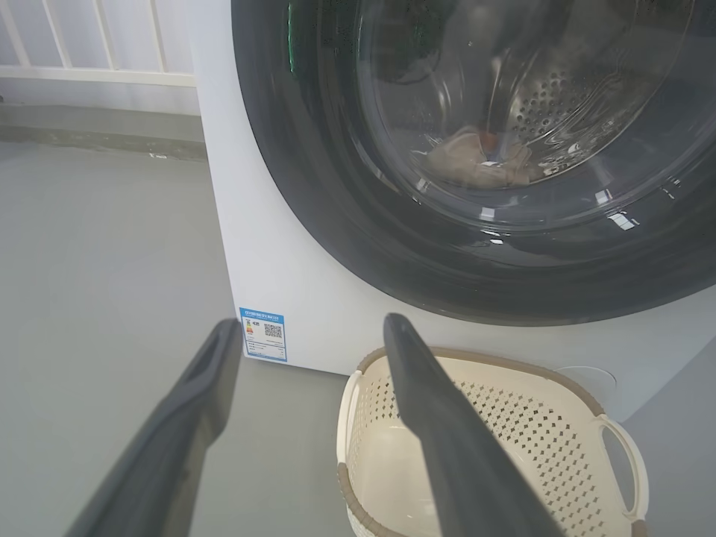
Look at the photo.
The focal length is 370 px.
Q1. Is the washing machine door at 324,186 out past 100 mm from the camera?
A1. Yes.

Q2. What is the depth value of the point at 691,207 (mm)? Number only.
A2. 303

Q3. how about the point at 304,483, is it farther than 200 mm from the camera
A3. Yes.

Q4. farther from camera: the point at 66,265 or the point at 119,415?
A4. point at 66,265

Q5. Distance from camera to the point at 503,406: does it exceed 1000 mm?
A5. No.

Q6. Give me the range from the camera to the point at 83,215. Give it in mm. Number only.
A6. 838

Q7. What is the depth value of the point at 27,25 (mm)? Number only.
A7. 907

